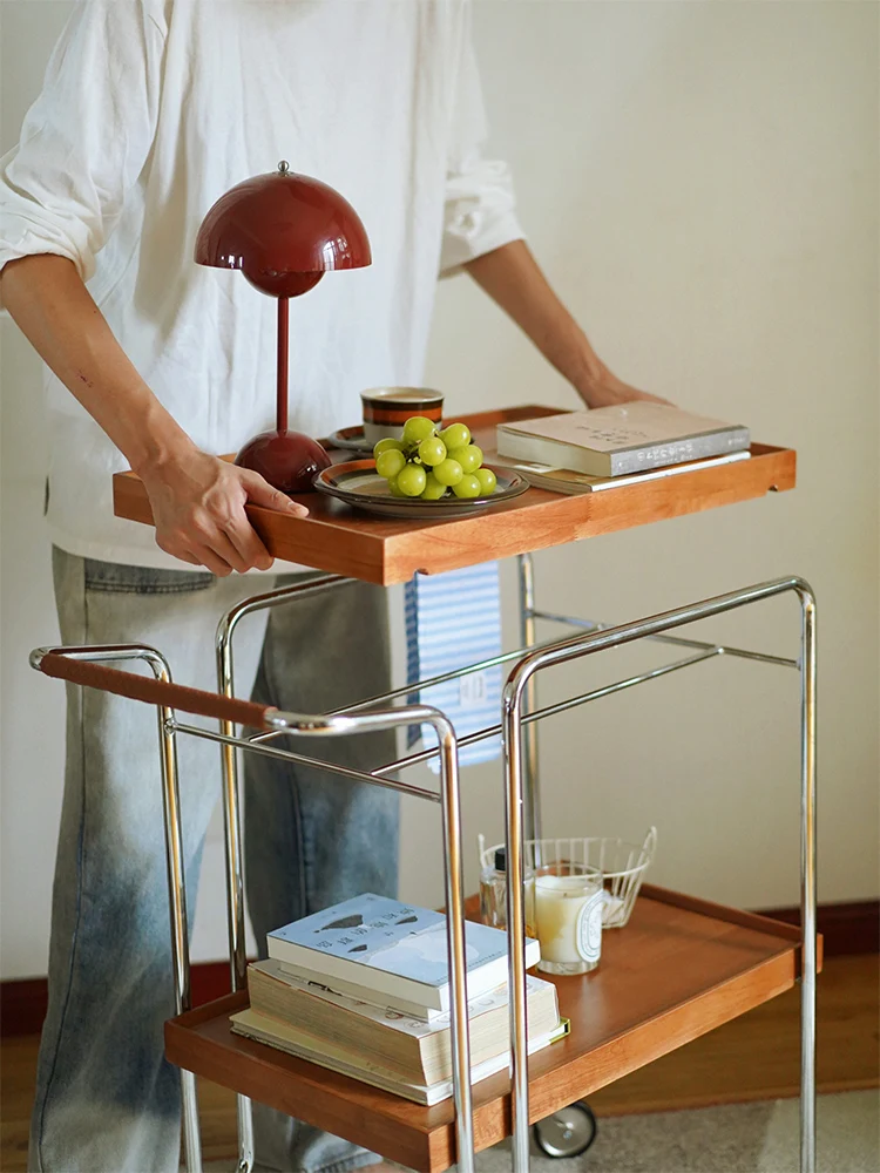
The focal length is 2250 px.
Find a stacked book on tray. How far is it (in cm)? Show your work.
Pixel: (388, 996)
Endpoints: (248, 980), (564, 1024)
Size in the image = √((564 - 248)² + (1024 - 980)²) = 319 px
Actual size ≈ 28.1 cm
Distance = focal length × actual size / size in the image = 2250 × 28.1 / 319 = 198.2 cm
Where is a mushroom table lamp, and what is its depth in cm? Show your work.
Pixel: (283, 269)
Endpoints: (283, 161), (285, 492)
Size in the image = √((285 - 283)² + (492 - 161)²) = 331 px
Actual size ≈ 29.4 cm
Distance = focal length × actual size / size in the image = 2250 × 29.4 / 331 = 199.8 cm
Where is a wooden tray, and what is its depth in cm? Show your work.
Pixel: (488, 529)
Endpoints: (117, 515), (793, 482)
Size in the image = √((793 - 117)² + (515 - 482)²) = 677 px
Actual size ≈ 58.9 cm
Distance = focal length × actual size / size in the image = 2250 × 58.9 / 677 = 195.8 cm
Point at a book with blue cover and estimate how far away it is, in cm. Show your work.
Pixel: (392, 951)
Endpoints: (268, 937), (535, 963)
Size in the image = √((535 - 268)² + (963 - 937)²) = 268 px
Actual size ≈ 23.9 cm
Distance = focal length × actual size / size in the image = 2250 × 23.9 / 268 = 200.7 cm
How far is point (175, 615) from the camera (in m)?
2.31
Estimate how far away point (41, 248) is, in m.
2.06
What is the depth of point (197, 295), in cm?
221.6
